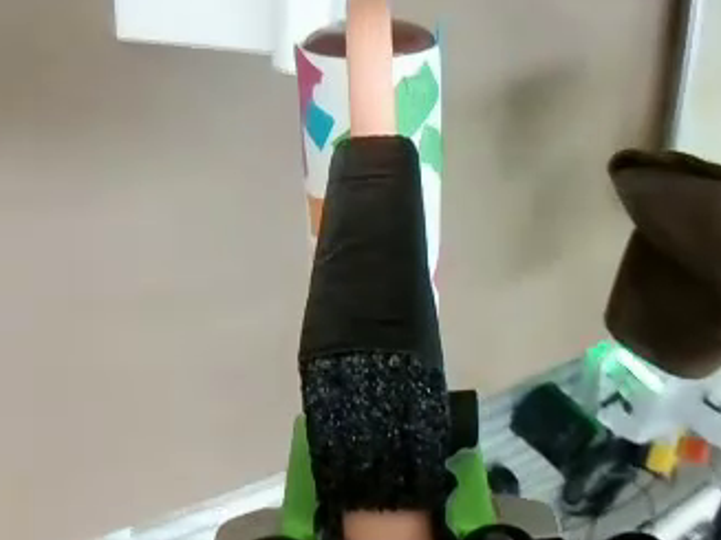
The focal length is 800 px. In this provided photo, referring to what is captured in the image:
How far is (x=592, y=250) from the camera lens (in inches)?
25.59

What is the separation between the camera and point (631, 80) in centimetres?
58.4

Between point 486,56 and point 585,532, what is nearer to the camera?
point 486,56

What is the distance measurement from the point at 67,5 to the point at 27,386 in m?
0.217

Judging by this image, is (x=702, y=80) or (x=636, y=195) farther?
(x=702, y=80)

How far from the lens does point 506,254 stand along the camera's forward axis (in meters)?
0.591

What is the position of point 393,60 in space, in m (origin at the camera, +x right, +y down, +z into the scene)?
(0.009, -0.057, 0.212)

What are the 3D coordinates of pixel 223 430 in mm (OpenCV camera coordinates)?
(-91, 109, 525)

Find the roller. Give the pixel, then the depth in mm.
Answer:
(371,115), 195 mm

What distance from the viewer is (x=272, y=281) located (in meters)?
0.488

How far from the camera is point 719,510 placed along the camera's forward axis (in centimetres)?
128.8

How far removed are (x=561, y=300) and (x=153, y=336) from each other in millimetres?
351

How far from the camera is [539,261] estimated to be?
0.619m

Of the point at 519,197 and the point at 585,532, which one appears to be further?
the point at 585,532

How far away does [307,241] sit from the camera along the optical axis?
488mm

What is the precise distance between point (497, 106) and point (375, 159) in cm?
37.8

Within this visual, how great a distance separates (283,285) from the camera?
0.494 metres

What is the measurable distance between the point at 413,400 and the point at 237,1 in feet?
0.902
